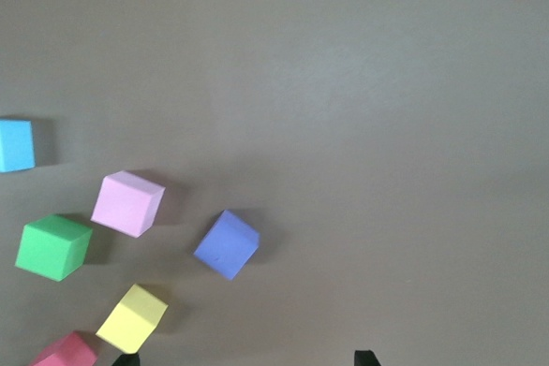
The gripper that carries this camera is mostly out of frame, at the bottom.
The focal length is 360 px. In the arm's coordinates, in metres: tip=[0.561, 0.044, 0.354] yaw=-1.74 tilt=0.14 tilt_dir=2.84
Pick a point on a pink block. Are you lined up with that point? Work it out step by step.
Pink block: at (129, 200)
Spot straight below the gripper: (266, 203)
Gap right in the image: about -0.167 m
Gap up in the image: about 0.018 m
Image right, in the arm's axes = (cos(yaw), sin(yaw)) = (cos(-1.74), sin(-1.74)) = (-0.168, -0.986)
Image up, in the arm's axes = (-sin(yaw), cos(yaw)) = (0.986, -0.168)
Move = gap right * image right + gap up * image up = -0.167 * (-0.168, -0.986) + 0.018 * (0.986, -0.168) = (0.046, 0.162) m
Target = tip + move = (0.561, 0.044) + (0.046, 0.162) = (0.607, 0.206) m
Distance to move = sqrt(0.046^2 + 0.162^2) = 0.168 m
Lined up (within 0.02 m)? 0.168 >= 0.02, so no
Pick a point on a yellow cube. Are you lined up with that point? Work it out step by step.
Yellow cube: at (135, 317)
Spot straight below the gripper: (266, 203)
Gap right in the image: about -0.179 m
Gap up in the image: about -0.142 m
Image right, in the arm's axes = (cos(yaw), sin(yaw)) = (cos(-1.74), sin(-1.74)) = (-0.168, -0.986)
Image up, in the arm's axes = (-sin(yaw), cos(yaw)) = (0.986, -0.168)
Move = gap right * image right + gap up * image up = -0.179 * (-0.168, -0.986) + (-0.142) * (0.986, -0.168) = (-0.110, 0.200) m
Target = tip + move = (0.561, 0.044) + (-0.110, 0.200) = (0.451, 0.244) m
Distance to move = sqrt((-0.110)^2 + 0.200^2) = 0.228 m
Lined up (within 0.02 m)? 0.228 >= 0.02, so no
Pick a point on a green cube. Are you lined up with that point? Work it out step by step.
Green cube: at (54, 242)
Spot straight below the gripper: (266, 203)
Gap right in the image: about -0.268 m
Gap up in the image: about -0.034 m
Image right, in the arm's axes = (cos(yaw), sin(yaw)) = (cos(-1.74), sin(-1.74)) = (-0.168, -0.986)
Image up, in the arm's axes = (-sin(yaw), cos(yaw)) = (0.986, -0.168)
Move = gap right * image right + gap up * image up = -0.268 * (-0.168, -0.986) + (-0.034) * (0.986, -0.168) = (0.012, 0.270) m
Target = tip + move = (0.561, 0.044) + (0.012, 0.270) = (0.573, 0.314) m
Distance to move = sqrt(0.012^2 + 0.270^2) = 0.270 m
Lined up (within 0.02 m)? 0.270 >= 0.02, so no
